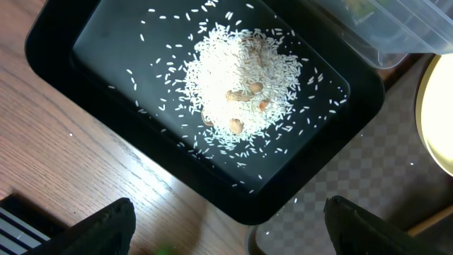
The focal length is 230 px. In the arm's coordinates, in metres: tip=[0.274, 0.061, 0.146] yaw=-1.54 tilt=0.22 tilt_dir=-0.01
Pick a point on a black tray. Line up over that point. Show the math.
Black tray: at (81, 55)
Going straight down, the gripper lands at: (226, 125)
Error right in the picture ≈ -0.147 m
Error up in the picture ≈ 0.070 m
Picture right, in the arm's axes = (cos(yaw), sin(yaw)) = (cos(-1.54), sin(-1.54)) = (0.031, -1.000)
Picture up, in the arm's axes = (-sin(yaw), cos(yaw)) = (1.000, 0.031)
Move = error right * picture right + error up * picture up = -0.147 * (0.031, -1.000) + 0.070 * (1.000, 0.031) = (0.065, 0.149) m
Target = tip + move = (0.274, 0.061) + (0.065, 0.149) = (0.339, 0.210) m
Length of the move = sqrt(0.065^2 + 0.149^2) = 0.163 m
Lined up to begin with (within 0.02 m)? 0.163 >= 0.02, so no
